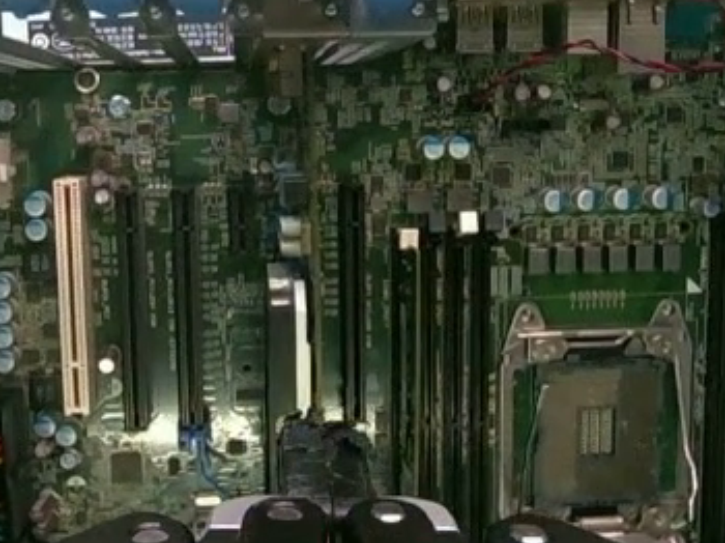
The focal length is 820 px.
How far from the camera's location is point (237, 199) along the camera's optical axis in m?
0.295

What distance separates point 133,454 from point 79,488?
0.025 m

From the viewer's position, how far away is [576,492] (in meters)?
0.336

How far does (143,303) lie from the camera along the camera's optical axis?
0.978 feet

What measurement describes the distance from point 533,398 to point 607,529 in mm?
60

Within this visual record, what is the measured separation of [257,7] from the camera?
18.3 centimetres

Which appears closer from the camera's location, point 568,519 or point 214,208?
point 214,208

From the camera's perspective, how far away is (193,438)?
31.0 centimetres

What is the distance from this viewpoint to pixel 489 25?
0.936ft

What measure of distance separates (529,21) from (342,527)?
219 mm

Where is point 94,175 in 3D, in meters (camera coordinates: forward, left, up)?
(0.281, 0.095, 0.034)

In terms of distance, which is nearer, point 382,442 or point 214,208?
point 214,208

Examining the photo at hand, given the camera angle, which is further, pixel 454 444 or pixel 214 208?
pixel 454 444

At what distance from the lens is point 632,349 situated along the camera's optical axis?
329 mm

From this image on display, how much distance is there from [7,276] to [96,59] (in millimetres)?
88

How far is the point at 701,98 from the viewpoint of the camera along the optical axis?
318mm

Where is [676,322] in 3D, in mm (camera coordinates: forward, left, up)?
(331, -121, -19)

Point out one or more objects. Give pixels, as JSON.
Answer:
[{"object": "gpu", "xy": [284, 355]}]
